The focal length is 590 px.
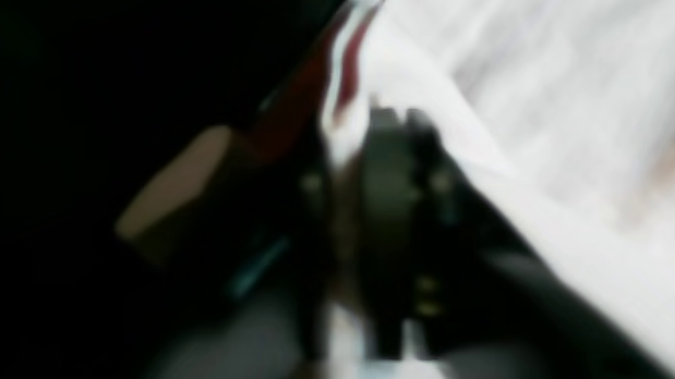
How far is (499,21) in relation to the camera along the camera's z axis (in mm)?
168

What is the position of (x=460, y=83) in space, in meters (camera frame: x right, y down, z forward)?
(0.035, -0.030, 0.164)

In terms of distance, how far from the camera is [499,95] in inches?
6.47

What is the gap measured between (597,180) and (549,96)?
0.089ft

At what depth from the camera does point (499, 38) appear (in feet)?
0.55

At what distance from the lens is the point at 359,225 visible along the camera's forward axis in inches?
3.82

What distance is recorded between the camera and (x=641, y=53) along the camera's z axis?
16.9 centimetres

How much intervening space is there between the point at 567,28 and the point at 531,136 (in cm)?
3.5

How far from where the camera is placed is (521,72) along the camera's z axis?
0.17 m

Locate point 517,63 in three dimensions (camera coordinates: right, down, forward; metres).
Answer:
(0.052, -0.036, 0.167)

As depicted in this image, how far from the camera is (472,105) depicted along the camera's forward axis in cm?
16.3

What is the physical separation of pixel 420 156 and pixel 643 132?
3.91 inches

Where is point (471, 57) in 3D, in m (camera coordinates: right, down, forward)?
(0.038, -0.038, 0.166)

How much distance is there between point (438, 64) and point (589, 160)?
50 millimetres

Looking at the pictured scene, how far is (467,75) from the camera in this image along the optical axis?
165mm

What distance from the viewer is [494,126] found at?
0.16 meters
